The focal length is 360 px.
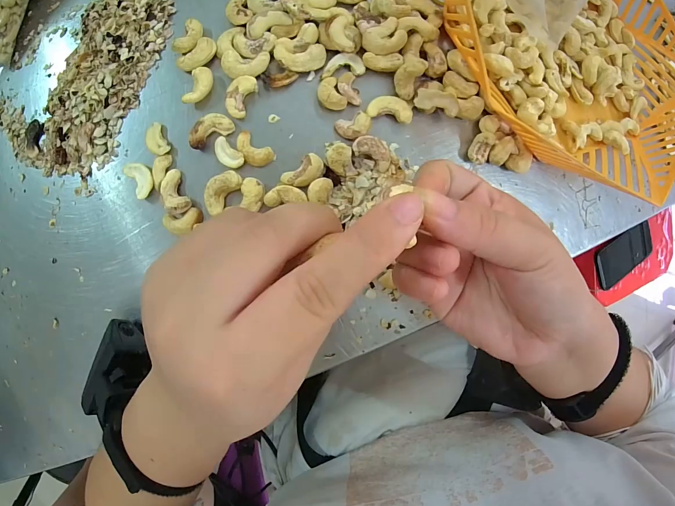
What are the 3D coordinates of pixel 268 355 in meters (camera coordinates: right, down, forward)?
(-0.020, 0.028, 0.096)

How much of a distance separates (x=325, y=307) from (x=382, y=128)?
148 millimetres

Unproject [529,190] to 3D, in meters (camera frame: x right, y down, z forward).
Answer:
(0.135, -0.048, 0.227)

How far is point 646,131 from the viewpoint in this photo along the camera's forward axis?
0.21 m

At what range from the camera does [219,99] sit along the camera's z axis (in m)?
0.20

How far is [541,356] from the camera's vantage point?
14.3cm

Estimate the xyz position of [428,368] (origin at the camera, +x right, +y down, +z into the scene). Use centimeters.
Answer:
(7.6, 9.7, 28.2)

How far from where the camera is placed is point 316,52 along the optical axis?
189mm

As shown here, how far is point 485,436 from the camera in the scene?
186 millimetres

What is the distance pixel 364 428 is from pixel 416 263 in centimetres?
17.9

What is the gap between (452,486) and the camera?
0.499 ft

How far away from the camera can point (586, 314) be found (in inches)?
5.22

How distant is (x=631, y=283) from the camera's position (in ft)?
1.67

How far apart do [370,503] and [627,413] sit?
0.18 meters

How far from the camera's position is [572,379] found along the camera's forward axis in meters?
0.15
